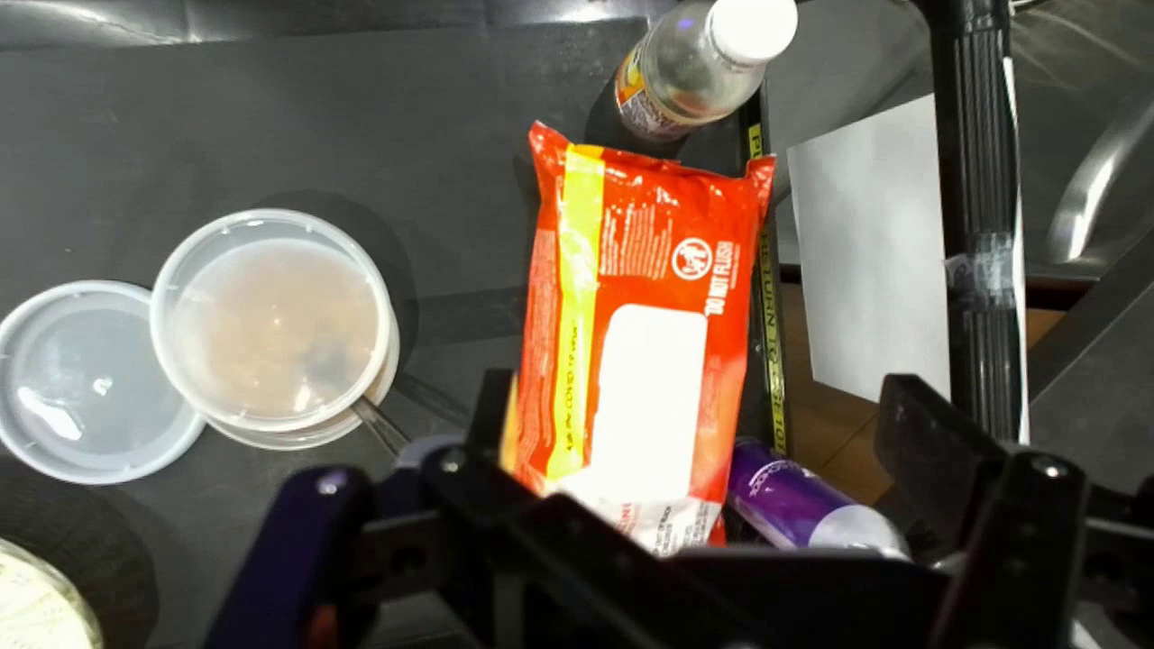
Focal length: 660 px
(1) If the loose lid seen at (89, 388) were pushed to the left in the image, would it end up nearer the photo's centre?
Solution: no
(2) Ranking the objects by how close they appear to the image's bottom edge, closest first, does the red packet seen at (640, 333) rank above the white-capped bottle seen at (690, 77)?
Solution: yes
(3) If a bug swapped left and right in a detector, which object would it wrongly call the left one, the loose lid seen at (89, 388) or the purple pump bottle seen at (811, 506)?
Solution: the purple pump bottle
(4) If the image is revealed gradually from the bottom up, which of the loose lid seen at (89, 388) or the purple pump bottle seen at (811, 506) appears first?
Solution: the purple pump bottle
